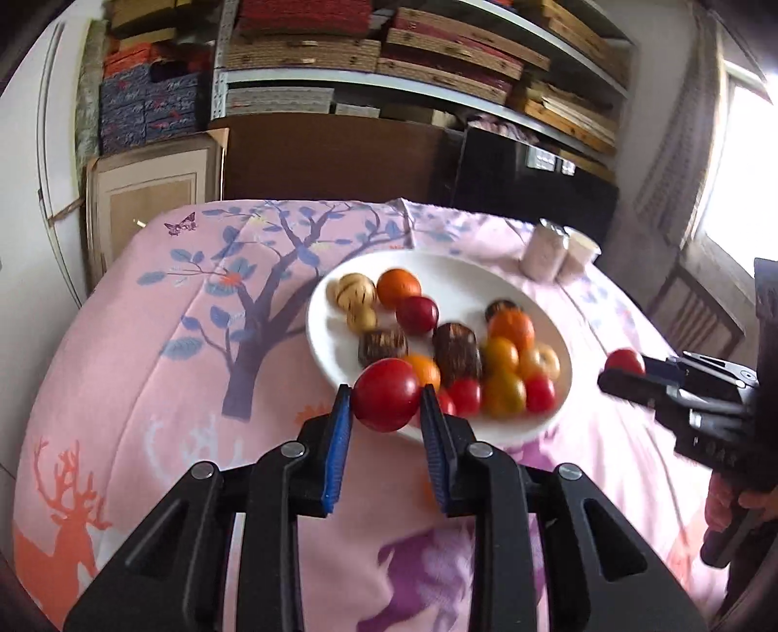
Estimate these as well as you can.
If a cord tied at the lens exactly reached the red tomato located at (387, 391), would it be too short for the paper cup?
Yes
Pushing the paper cup rightward: does that bring it nearer the image centre?
No
If the gripper traveled in a straight line from the camera to each object, which trip would be longer, the red tomato located at (387, 391) or the paper cup?
The paper cup
If I tell someone standing where the camera is to look left of the red tomato located at (387, 391) to find the paper cup, is that correct advice?
No
